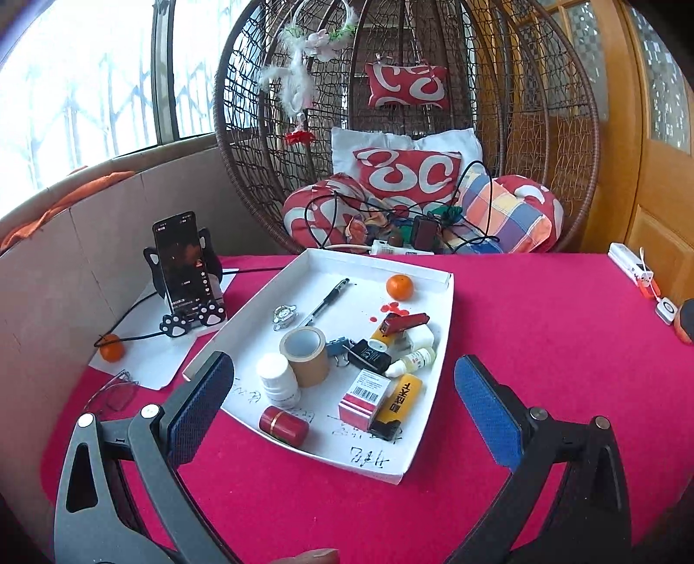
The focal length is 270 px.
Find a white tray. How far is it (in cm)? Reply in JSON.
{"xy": [314, 273], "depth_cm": 47.0}
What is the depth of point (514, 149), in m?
0.710
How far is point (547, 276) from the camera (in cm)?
40.8
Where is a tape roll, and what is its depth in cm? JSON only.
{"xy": [302, 345], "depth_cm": 28.4}
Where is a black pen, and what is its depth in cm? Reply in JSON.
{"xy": [338, 288], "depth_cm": 41.6}
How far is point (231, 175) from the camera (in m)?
0.487
